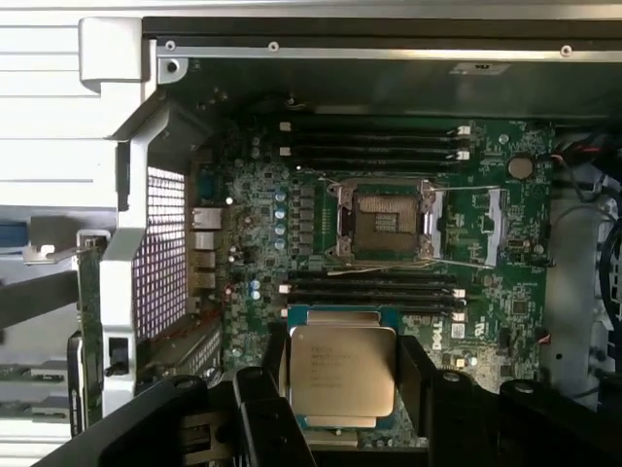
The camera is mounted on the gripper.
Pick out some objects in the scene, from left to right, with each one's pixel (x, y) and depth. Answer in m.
- green expansion card: [88, 262], 0.294 m
- black memory slot: [296, 284], 0.338 m
- black memory slot: [296, 139], 0.329 m
- black memory slot: [309, 129], 0.330 m
- black memory slot: [323, 296], 0.339 m
- metal CPU socket: [340, 375], 0.134 m
- black memory slot: [364, 153], 0.333 m
- metal CPU socket: [381, 221], 0.337 m
- black memory slot: [407, 276], 0.339 m
- black memory slot: [413, 166], 0.332 m
- black memory slot: [424, 308], 0.337 m
- green expansion card: [444, 223], 0.331 m
- black cable: [609, 245], 0.293 m

